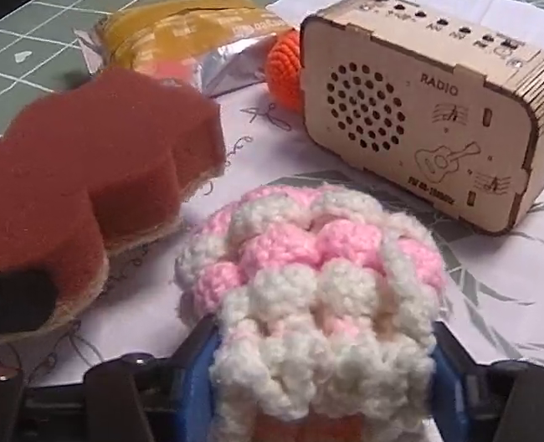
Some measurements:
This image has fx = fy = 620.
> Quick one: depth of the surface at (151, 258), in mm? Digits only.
257
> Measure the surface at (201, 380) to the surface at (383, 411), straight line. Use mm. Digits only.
37
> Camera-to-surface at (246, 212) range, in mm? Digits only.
156
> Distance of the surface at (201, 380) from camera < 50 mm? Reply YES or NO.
NO.
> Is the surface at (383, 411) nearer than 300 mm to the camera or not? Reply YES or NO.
YES.
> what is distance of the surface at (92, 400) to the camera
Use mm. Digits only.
85
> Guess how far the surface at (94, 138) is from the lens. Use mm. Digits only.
219
